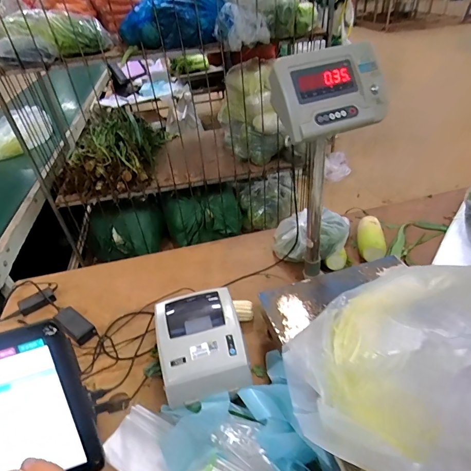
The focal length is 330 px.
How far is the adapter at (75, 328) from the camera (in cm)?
95.7
